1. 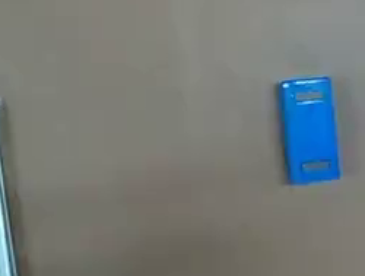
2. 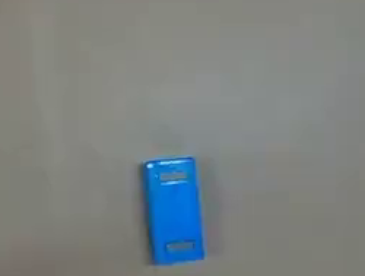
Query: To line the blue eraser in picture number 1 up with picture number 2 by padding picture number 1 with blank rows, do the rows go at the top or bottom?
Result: top
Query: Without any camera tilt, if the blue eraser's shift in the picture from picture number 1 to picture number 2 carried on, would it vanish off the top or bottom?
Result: bottom
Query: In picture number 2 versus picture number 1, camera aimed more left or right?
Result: right
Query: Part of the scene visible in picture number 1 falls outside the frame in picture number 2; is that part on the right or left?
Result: left
